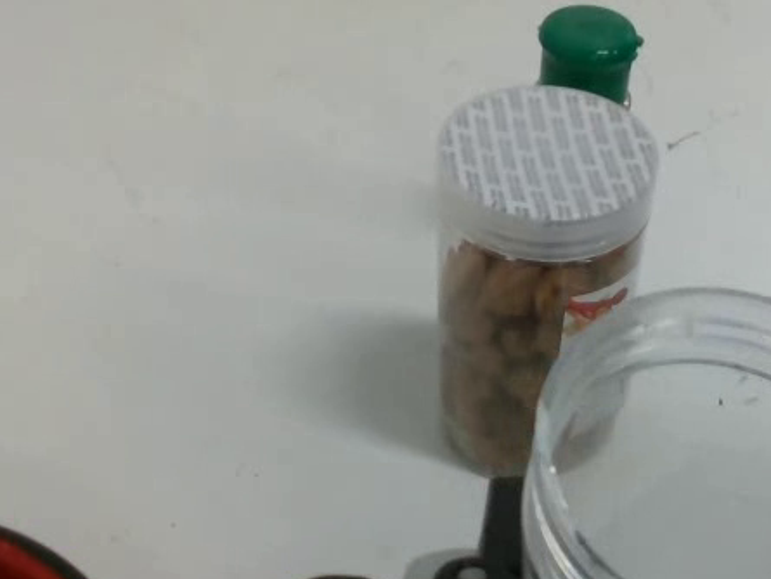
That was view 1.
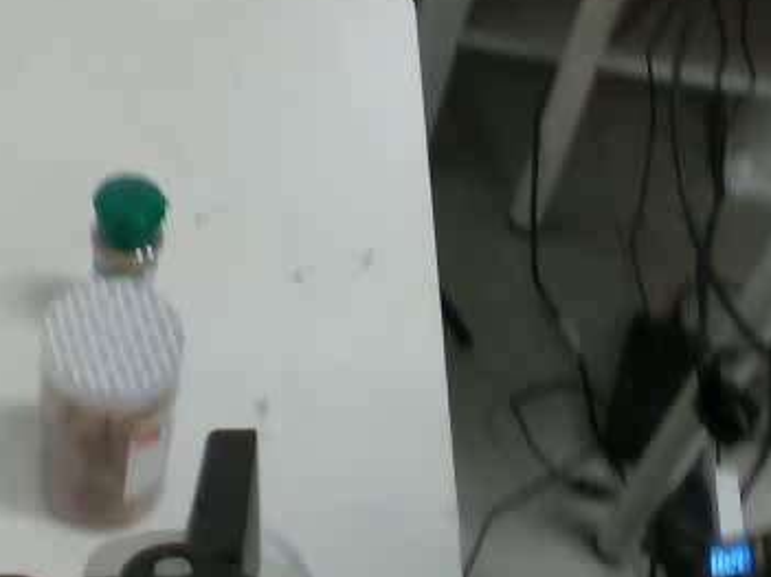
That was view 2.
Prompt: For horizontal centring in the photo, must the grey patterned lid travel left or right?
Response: right

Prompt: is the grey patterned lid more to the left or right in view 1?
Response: right

